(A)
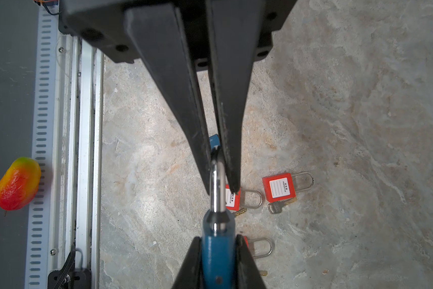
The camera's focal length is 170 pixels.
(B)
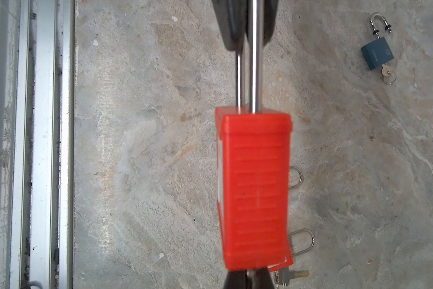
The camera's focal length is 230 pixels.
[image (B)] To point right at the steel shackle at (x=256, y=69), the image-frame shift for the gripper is up.
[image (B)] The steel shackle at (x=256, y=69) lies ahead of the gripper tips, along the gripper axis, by 10 mm.
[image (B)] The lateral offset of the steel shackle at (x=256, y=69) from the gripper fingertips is 5 mm to the right.
